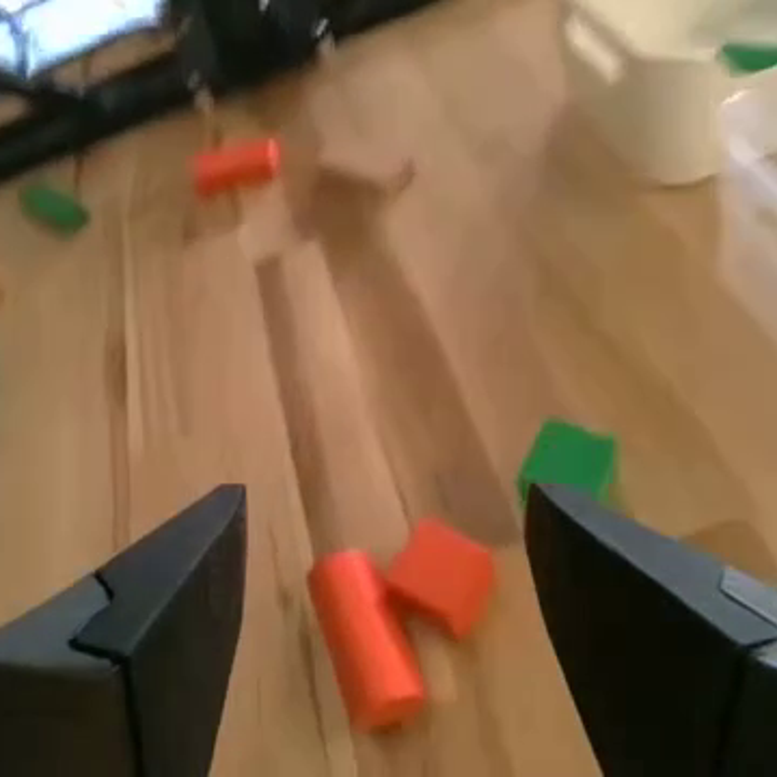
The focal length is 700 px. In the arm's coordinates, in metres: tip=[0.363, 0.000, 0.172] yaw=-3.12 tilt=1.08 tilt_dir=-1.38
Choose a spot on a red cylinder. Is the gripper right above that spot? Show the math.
Red cylinder: pixel (365, 637)
Spot straight below the gripper: (512, 760)
Offset right in the picture ~ -0.044 m
Offset up in the picture ~ 0.039 m
Picture right, in the arm's axes = (cos(yaw), sin(yaw)) = (cos(-3.12), sin(-3.12)) = (-1.000, -0.022)
Picture up, in the arm's axes = (-sin(yaw), cos(yaw)) = (0.022, -1.000)
Move = offset right * picture right + offset up * picture up = -0.044 * (-1.000, -0.022) + 0.039 * (0.022, -1.000) = (0.045, -0.038) m
Goal = tip + move = (0.363, 0.000) + (0.045, -0.038) = (0.408, -0.038) m
Length of the move = sqrt(0.045**2 + (-0.038)**2) = 0.059 m
Lined up (within 0.02 m)? 0.059 >= 0.02, so no
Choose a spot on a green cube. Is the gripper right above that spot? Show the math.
Green cube: pixel (570, 454)
Spot straight below the gripper: (512, 760)
Offset right in the picture ~ 0.041 m
Offset up in the picture ~ 0.100 m
Picture right, in the arm's axes = (cos(yaw), sin(yaw)) = (cos(-3.12), sin(-3.12)) = (-1.000, -0.022)
Picture up, in the arm's axes = (-sin(yaw), cos(yaw)) = (0.022, -1.000)
Move = offset right * picture right + offset up * picture up = 0.041 * (-1.000, -0.022) + 0.100 * (0.022, -1.000) = (-0.039, -0.101) m
Goal = tip + move = (0.363, 0.000) + (-0.039, -0.101) = (0.324, -0.101) m
Length of the move = sqrt((-0.039)**2 + (-0.101)**2) = 0.108 m
Lined up (within 0.02 m)? 0.108 >= 0.02, so no
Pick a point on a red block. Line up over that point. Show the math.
Red block: pixel (441, 575)
Spot straight below the gripper: (512, 760)
Offset right in the picture ~ -0.014 m
Offset up in the picture ~ 0.058 m
Picture right, in the arm's axes = (cos(yaw), sin(yaw)) = (cos(-3.12), sin(-3.12)) = (-1.000, -0.022)
Picture up, in the arm's axes = (-sin(yaw), cos(yaw)) = (0.022, -1.000)
Move = offset right * picture right + offset up * picture up = -0.014 * (-1.000, -0.022) + 0.058 * (0.022, -1.000) = (0.015, -0.058) m
Goal = tip + move = (0.363, 0.000) + (0.015, -0.058) = (0.378, -0.058) m
Length of the move = sqrt(0.015**2 + (-0.058)**2) = 0.060 m
Already lined up (within 0.02 m)? 0.060 >= 0.02, so no
